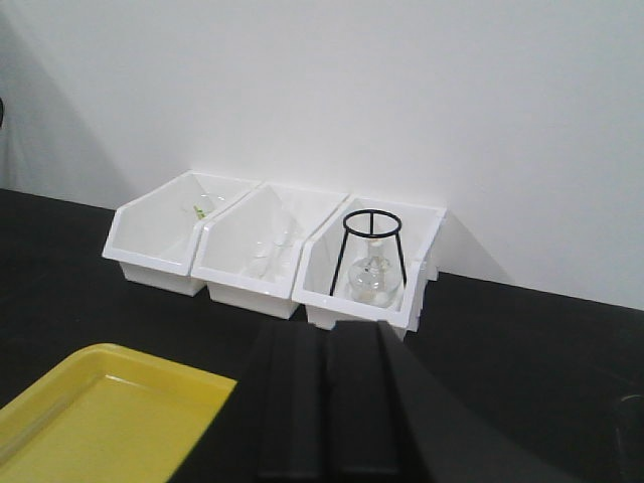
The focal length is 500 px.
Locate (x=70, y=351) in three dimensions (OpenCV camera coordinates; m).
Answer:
(-0.322, 0.163, 0.642)

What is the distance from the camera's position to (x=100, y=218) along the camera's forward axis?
1009mm

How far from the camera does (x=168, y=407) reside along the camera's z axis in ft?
1.814

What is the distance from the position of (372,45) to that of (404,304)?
0.364 metres

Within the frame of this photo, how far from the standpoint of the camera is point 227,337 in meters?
0.660

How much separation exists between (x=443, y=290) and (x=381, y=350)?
678 millimetres

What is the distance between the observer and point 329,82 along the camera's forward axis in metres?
0.747

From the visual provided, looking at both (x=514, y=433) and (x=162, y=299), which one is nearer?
(x=514, y=433)

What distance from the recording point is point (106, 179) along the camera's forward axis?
101.6 centimetres

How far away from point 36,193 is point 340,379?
3.995 feet

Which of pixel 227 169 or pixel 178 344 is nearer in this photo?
pixel 178 344

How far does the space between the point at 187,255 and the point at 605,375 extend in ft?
1.816

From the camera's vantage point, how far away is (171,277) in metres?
0.739

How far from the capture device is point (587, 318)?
69.0 centimetres

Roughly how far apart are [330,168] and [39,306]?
1.582 ft

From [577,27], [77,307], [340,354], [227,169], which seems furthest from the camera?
[227,169]

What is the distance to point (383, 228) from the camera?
28.03 inches

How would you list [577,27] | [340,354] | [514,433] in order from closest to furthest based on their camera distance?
1. [340,354]
2. [514,433]
3. [577,27]

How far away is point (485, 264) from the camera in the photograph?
0.772 m

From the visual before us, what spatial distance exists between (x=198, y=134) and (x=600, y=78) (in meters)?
0.618

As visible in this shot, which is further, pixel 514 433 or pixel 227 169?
pixel 227 169

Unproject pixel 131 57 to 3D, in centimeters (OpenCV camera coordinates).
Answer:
(-33.1, -29.0, 86.7)

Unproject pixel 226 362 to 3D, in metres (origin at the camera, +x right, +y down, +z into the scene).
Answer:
(-0.118, 0.170, 0.616)
